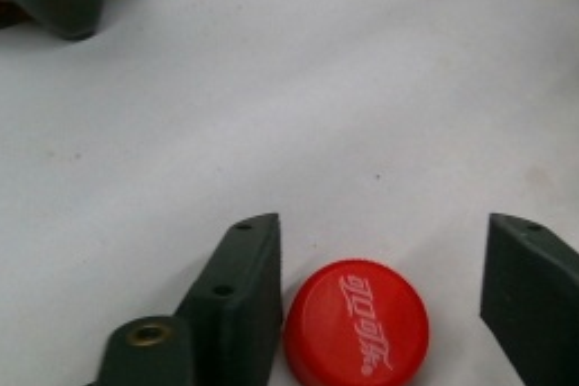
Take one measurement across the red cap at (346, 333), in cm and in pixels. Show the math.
True size ≈ 2.6 cm
Opposite edges: (286, 333), (427, 333)
Apparent size = 427 - 286 = 141 px
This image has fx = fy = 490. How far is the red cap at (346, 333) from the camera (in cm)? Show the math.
Distance = focal length * true size / apparent size = 490 * 2.6 / 141 = 9.0 cm
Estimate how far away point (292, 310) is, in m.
0.09
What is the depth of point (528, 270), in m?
0.08
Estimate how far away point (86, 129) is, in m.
0.12
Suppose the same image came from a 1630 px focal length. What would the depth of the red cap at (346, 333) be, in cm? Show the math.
Distance = focal length * true size / apparent size = 1630 * 2.6 / 141 = 30.1 cm
